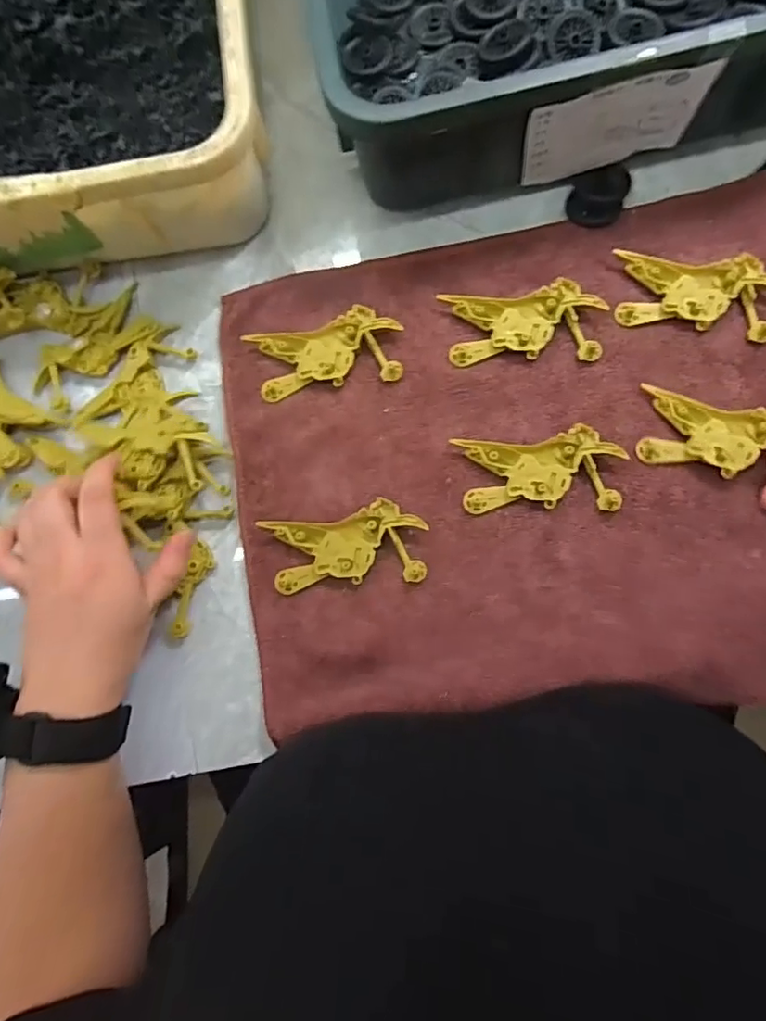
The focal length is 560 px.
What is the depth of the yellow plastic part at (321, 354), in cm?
38.6
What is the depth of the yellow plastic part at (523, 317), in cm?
37.6
